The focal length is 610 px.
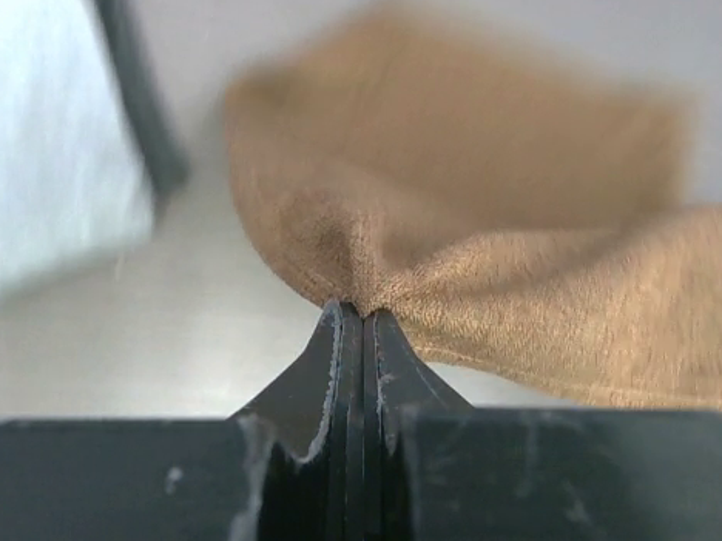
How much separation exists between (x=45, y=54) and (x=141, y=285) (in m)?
0.15

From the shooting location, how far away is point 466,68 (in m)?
0.48

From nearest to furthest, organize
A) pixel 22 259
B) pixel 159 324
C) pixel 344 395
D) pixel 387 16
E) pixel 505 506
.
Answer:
pixel 505 506, pixel 344 395, pixel 22 259, pixel 159 324, pixel 387 16

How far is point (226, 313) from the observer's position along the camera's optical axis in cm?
41.5

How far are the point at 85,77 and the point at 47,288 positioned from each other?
132 millimetres

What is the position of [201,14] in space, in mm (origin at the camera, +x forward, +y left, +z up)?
(424, 114, 182)

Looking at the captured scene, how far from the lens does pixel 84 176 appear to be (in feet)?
1.15

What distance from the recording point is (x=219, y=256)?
0.42 m

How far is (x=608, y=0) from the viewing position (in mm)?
545

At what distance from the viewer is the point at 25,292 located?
377mm

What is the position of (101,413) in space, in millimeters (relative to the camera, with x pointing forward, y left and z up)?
(386, 163, -90)

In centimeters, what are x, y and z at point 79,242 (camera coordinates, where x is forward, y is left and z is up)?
(35.5, 16.4, 1.6)

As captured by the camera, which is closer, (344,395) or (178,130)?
(344,395)

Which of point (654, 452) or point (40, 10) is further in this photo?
point (40, 10)

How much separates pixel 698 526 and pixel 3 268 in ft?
1.24

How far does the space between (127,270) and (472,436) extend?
0.40 m

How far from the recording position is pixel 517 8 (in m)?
0.51

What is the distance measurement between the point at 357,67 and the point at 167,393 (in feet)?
0.88

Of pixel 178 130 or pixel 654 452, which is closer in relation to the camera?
pixel 654 452

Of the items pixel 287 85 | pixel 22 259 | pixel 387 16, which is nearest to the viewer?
pixel 22 259

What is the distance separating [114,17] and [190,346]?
8.80 inches

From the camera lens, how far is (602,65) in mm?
536

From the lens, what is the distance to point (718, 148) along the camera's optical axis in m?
0.57
